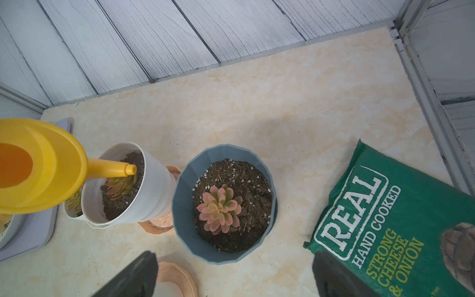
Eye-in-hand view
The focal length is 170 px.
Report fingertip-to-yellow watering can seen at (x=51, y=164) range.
0.202 m

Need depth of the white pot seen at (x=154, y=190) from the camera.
0.265 m

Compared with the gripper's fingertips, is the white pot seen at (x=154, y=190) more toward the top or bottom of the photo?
top

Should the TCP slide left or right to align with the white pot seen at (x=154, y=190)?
left

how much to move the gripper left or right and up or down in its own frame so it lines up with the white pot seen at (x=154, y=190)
0.132 m left, 0.073 m down

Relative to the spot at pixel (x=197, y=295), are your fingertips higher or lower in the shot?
higher

